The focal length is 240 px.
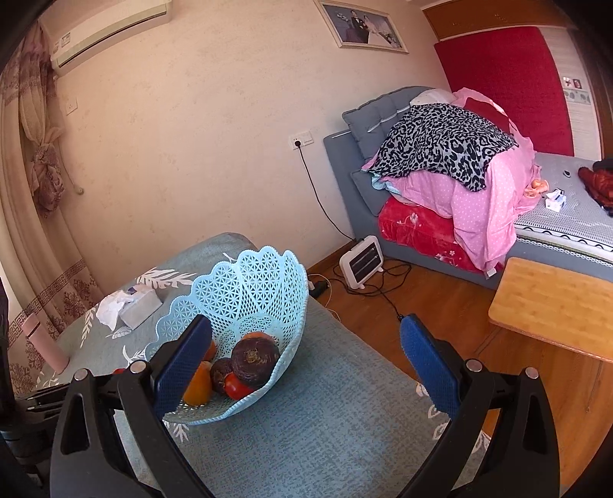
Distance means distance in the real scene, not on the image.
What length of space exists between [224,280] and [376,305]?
107.3 centimetres

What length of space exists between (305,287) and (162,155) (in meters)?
1.29

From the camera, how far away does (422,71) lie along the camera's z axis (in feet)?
6.28

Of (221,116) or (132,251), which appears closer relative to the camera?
(132,251)

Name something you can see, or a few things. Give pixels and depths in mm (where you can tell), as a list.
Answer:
- basket (249, 283): 293 mm
- pink bottle (46, 344)
- wooden side table (555, 302)
- small heater (362, 262): 1375 mm
- dark fruits (254, 360): 158 mm

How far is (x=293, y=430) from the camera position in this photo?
0.449ft

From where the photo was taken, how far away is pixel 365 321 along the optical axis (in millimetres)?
1156

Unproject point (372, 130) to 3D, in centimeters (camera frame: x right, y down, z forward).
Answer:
(45.8, -80.6, 137.8)

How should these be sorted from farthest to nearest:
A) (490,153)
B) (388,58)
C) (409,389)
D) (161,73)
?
1. (388,58)
2. (161,73)
3. (490,153)
4. (409,389)

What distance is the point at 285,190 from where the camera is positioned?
1.47 metres

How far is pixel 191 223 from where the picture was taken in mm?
1227

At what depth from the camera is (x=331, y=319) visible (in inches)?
9.37

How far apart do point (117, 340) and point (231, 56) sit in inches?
63.00

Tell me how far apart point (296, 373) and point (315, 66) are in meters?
1.88

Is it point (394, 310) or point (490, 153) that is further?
point (394, 310)

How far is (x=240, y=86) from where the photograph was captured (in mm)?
1163

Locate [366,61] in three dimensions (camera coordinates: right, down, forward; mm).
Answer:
(553, -1684, 1538)

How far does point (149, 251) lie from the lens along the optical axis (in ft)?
3.70
